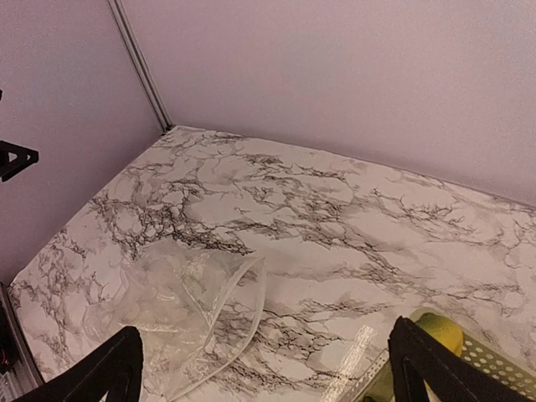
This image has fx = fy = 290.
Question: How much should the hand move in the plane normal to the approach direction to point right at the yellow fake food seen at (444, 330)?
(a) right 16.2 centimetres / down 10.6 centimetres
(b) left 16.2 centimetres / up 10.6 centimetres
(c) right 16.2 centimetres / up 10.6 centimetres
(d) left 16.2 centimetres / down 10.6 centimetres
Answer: (a) right 16.2 centimetres / down 10.6 centimetres

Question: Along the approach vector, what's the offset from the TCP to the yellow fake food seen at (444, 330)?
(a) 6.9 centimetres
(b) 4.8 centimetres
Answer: (a) 6.9 centimetres

